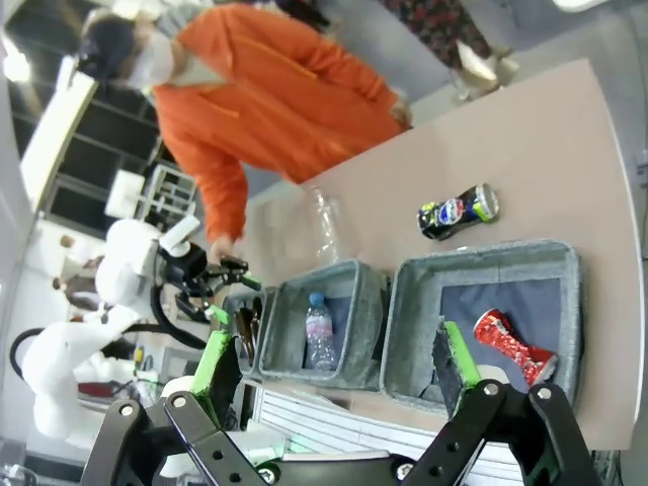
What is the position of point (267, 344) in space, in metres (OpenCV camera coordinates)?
(-0.125, 0.211, 0.801)

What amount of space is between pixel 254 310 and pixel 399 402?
2.086 ft

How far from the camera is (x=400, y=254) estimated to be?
693 mm

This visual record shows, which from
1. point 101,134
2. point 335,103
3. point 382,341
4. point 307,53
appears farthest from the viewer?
point 101,134

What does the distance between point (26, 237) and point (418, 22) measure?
5.285 metres

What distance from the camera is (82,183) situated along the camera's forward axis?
191.50 inches

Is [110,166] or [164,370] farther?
[110,166]

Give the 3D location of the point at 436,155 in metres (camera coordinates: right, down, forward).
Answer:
(0.222, -0.186, 0.689)

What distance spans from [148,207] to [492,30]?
4697 millimetres

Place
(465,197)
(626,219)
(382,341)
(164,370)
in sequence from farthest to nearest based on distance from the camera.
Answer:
(164,370), (382,341), (465,197), (626,219)

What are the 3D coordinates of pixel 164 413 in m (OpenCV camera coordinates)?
(-0.052, 0.053, 0.104)

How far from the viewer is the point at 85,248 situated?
13.698 ft

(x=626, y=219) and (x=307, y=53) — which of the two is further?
(x=307, y=53)

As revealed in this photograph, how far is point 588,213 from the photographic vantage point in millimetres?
423

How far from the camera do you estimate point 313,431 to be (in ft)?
2.985

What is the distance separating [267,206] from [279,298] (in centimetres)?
46.2

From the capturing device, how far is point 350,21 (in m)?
3.112

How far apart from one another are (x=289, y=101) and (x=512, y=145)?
21.87 inches

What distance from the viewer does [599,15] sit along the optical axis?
1.177 m

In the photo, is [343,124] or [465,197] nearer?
[465,197]

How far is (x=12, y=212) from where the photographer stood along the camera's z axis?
3.195 m

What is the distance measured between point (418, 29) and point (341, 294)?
4.376 feet

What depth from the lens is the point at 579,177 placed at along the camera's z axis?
17.51 inches
